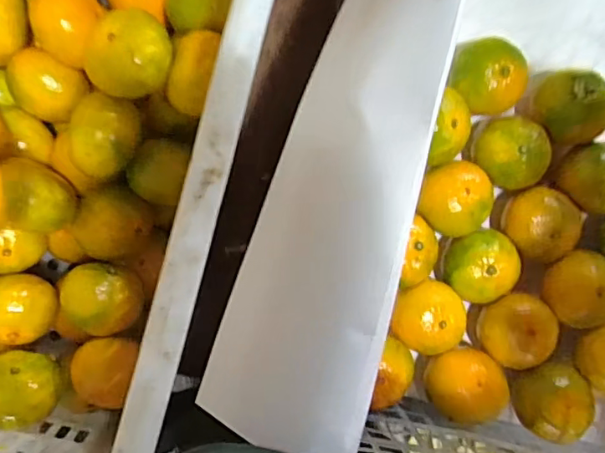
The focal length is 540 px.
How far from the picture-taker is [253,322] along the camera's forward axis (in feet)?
1.13

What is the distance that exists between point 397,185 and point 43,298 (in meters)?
0.32

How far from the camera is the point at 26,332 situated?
0.44 m

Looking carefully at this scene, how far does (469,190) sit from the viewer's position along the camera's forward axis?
18.64 inches

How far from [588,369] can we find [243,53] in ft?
1.50

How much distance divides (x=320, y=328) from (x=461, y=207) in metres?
0.21

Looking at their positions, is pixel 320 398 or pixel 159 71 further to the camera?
pixel 159 71

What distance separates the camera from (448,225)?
1.564 ft

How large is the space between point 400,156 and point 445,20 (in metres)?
0.08

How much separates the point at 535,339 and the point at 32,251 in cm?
44.9

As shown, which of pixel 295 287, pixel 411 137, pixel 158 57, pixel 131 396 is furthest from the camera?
pixel 158 57

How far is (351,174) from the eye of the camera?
31.9 centimetres

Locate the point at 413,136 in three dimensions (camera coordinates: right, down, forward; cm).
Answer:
(6.1, -5.0, 30.0)

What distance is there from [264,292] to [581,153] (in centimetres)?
33.5

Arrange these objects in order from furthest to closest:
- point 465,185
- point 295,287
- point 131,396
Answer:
point 465,185
point 295,287
point 131,396

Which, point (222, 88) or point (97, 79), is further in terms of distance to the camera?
point (97, 79)

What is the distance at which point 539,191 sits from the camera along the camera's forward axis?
0.51 metres

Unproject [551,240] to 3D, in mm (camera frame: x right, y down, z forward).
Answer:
(221, 12, 490)

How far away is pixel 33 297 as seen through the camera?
1.445 feet

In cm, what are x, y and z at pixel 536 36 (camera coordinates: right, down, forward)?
(22.5, -18.3, 53.0)

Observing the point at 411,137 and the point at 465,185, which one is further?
the point at 465,185

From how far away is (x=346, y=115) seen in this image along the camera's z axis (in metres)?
0.33

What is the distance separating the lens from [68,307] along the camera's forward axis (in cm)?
43.9
